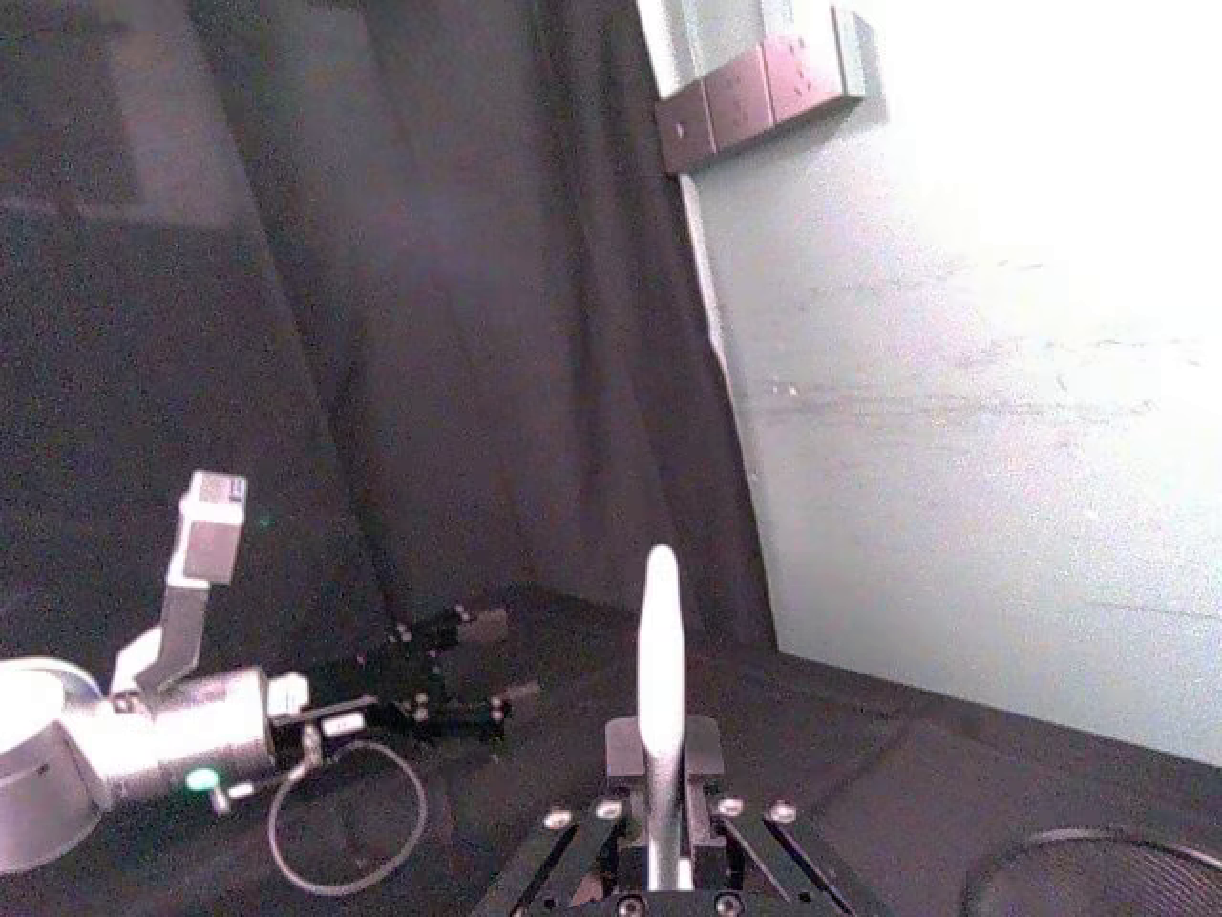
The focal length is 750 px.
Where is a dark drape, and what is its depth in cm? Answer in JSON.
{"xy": [468, 205], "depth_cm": 89.9}
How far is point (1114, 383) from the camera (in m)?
0.66
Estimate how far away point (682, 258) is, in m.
0.96
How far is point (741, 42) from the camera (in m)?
0.85
